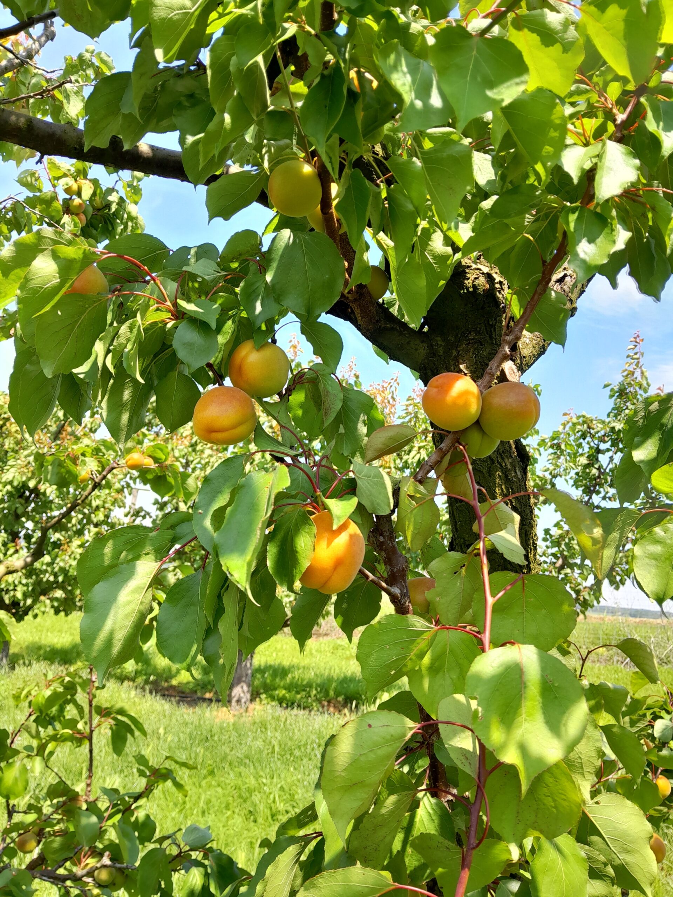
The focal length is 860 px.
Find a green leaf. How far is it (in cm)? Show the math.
Position in the image: (526, 708)
Endpoints: (497, 649), (553, 763)
Apparent size = √((553 − 497)² + (763 − 649)²) = 127 px
True size ≈ 6.9 cm
Distance from the camera = focal length × true size ÷ apparent size = 860 × 6.9 ÷ 127 = 46.7 cm
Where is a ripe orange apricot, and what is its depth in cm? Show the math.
Position in the image: (334, 555)
Endpoints: (325, 594), (345, 520)
Apparent size = √((345 − 325)² + (594 − 520)²) = 77 px
True size ≈ 5.2 cm
Distance from the camera = focal length × true size ÷ apparent size = 860 × 5.2 ÷ 77 = 58.1 cm
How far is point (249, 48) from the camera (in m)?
0.505
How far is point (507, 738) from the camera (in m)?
0.465
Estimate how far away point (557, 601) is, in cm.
57.2
